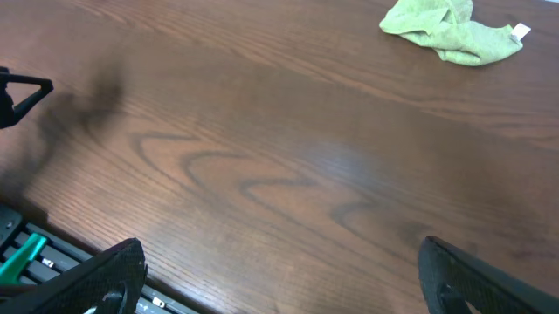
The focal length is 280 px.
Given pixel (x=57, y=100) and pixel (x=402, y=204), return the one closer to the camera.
pixel (x=402, y=204)
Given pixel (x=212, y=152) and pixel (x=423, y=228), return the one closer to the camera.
pixel (x=423, y=228)
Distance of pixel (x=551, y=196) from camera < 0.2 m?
no
